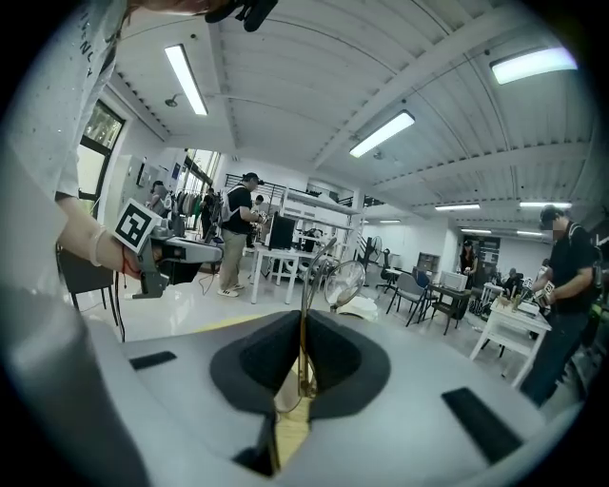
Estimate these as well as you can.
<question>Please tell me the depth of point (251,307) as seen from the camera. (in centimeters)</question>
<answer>The camera is 175.3 cm from point (251,307).</answer>
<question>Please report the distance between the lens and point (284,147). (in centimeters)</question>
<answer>Depth: 290.2 cm.</answer>
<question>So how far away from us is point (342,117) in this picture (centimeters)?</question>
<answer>Approximately 173.5 cm.</answer>
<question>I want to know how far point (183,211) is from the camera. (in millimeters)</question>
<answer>It's roughly 3696 mm from the lens.</answer>
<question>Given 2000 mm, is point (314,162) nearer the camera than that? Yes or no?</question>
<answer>No</answer>
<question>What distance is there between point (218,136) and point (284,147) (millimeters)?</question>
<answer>The distance is about 1548 mm.</answer>
